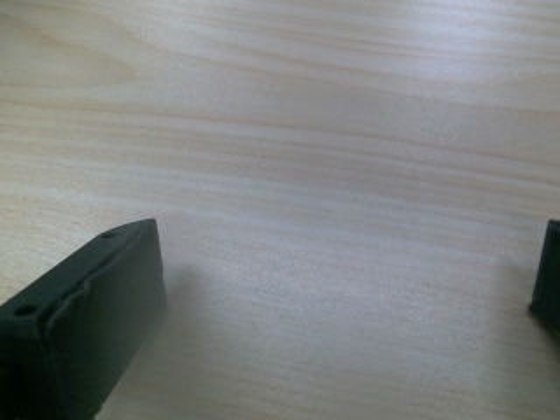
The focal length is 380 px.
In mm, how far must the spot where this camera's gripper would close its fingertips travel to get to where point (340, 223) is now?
7

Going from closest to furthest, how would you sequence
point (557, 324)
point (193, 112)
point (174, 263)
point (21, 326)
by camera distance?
point (21, 326) → point (557, 324) → point (174, 263) → point (193, 112)

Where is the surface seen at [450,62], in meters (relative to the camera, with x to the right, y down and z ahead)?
(0.061, -0.053, 0.130)

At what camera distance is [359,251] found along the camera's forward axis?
0.101 m

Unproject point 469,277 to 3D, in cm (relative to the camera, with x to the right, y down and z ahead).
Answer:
(5.0, 1.8, 9.5)

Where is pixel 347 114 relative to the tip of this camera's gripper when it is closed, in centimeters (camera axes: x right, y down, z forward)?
(0.3, -3.7, 1.1)

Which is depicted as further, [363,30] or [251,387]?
[363,30]

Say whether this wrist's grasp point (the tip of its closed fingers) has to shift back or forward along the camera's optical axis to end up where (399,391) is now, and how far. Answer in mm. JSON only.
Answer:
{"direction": "back", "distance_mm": 26}

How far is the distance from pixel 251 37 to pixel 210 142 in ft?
0.159

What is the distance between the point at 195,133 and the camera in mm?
123

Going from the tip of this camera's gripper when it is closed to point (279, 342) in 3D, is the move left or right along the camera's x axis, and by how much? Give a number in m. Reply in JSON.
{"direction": "left", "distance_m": 0.019}

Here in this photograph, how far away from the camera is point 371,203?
0.107 meters

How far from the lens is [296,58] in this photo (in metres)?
0.135

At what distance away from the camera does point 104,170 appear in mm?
120

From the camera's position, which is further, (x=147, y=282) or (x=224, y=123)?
(x=224, y=123)

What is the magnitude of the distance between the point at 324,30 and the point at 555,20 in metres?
0.089

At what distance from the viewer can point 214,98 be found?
13.0cm

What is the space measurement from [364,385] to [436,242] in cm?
4.2

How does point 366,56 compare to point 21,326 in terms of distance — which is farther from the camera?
point 366,56

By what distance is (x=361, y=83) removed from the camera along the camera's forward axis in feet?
0.421

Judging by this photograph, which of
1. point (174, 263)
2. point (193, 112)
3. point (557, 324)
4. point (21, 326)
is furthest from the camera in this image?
point (193, 112)

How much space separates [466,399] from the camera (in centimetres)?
8.3

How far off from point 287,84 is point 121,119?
5.6cm

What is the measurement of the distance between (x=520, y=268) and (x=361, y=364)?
0.163 ft

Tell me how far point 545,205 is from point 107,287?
112 millimetres

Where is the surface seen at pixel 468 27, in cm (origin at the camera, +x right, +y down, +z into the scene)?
(7.1, -6.9, 13.7)

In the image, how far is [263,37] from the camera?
0.141m
